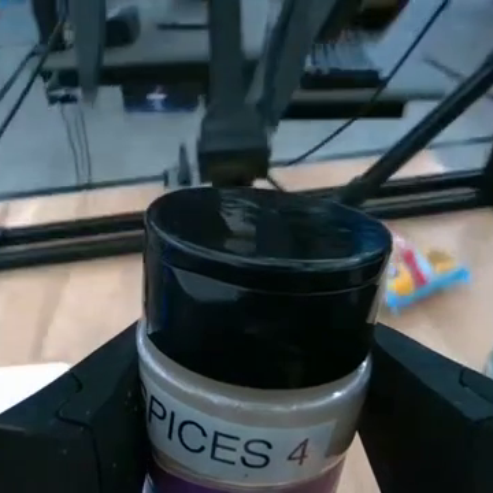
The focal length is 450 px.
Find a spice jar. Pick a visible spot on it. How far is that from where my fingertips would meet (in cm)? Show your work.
Where the fingertips would meet: pixel (246, 328), depth ~ 11.0 cm
Spice jar: pixel (259, 341), depth ~ 6.7 cm
Forward = object depth - fingertip depth = 6.7 - 11.0 = -4.3 cm
Right of the fingertips ~ -0.2 cm
Down from the fingertips ~ -0.5 cm
Total distance = sqrt(forward**2 + right**2 + down**2) = sqrt((-4.3)**2 + (-0.2)**2 + (-0.5)**2) = 4.3 cm
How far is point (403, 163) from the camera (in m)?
0.550
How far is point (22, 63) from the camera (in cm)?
405.3
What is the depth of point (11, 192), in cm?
241.9
